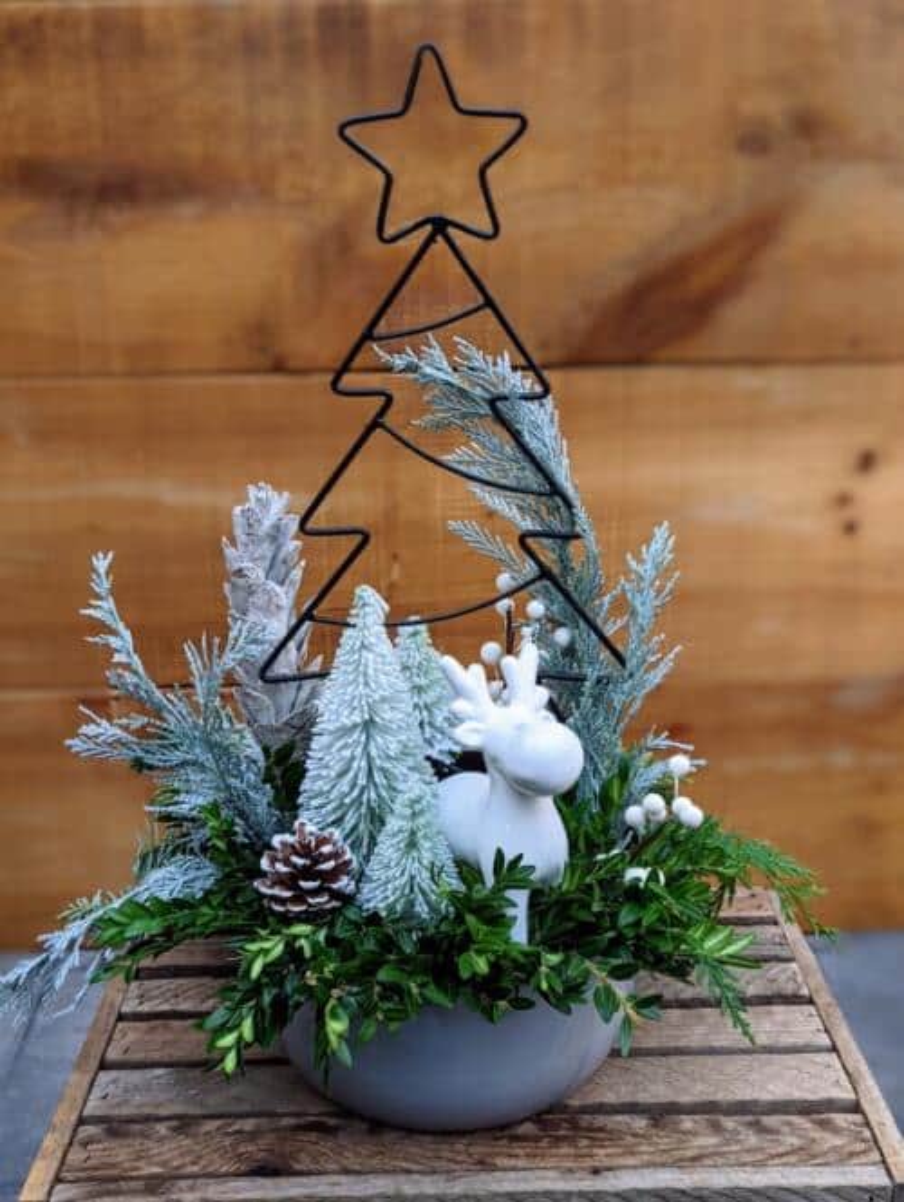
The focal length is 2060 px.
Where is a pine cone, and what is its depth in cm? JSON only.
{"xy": [306, 872], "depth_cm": 109.7}
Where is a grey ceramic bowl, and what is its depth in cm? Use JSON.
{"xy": [461, 1067], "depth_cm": 109.3}
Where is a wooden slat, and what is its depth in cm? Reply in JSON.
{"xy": [452, 1150], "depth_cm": 111.0}
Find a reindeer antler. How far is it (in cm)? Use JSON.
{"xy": [525, 678], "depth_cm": 110.5}
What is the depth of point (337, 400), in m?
1.774
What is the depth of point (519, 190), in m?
1.742
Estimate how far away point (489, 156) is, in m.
1.715
